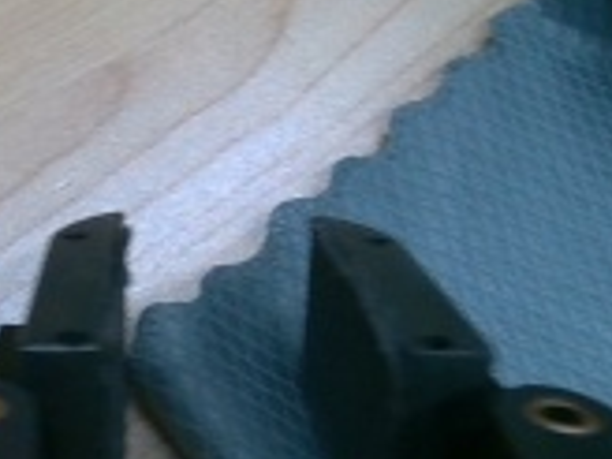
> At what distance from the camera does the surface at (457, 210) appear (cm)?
~13.0 centimeters
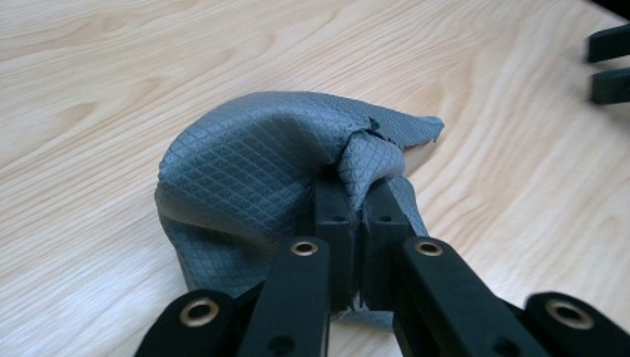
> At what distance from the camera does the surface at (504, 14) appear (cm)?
~29.7 centimeters
